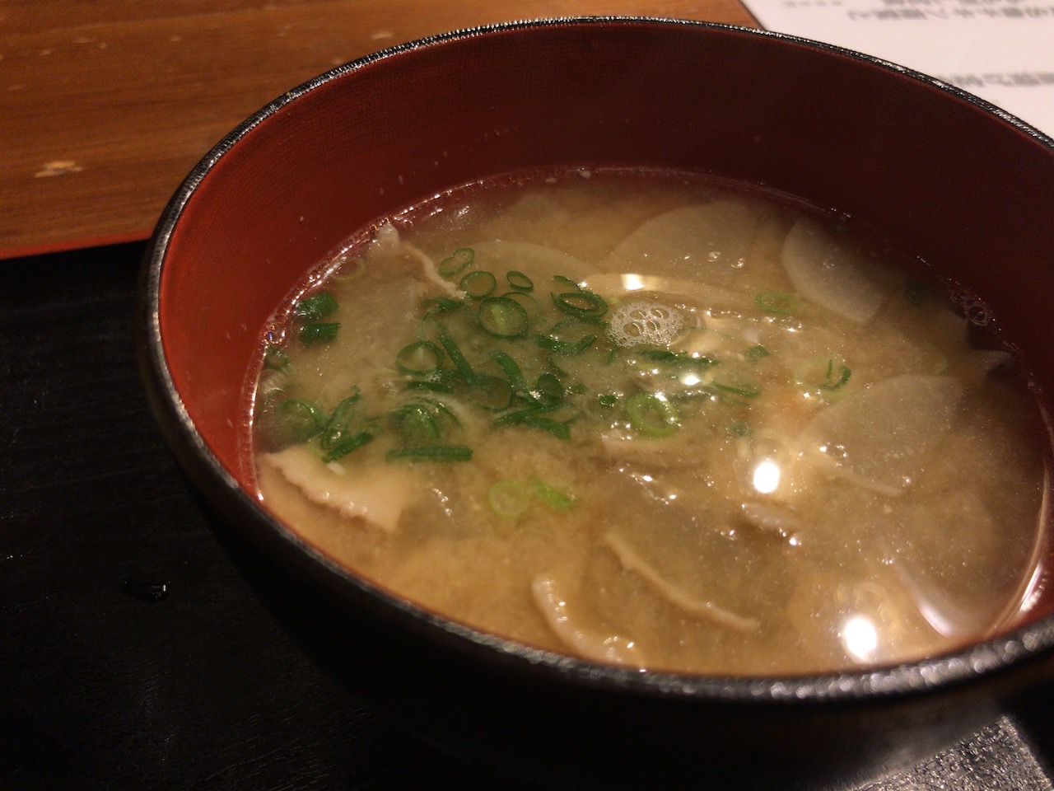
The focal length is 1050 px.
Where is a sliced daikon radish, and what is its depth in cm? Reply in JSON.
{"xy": [885, 430], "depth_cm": 12.8}
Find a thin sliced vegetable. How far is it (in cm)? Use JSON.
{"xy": [830, 272], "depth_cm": 15.0}
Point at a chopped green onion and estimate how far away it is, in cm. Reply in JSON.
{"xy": [431, 452], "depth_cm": 12.3}
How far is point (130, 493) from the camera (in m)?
0.132
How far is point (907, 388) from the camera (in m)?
0.133
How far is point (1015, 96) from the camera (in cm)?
20.1
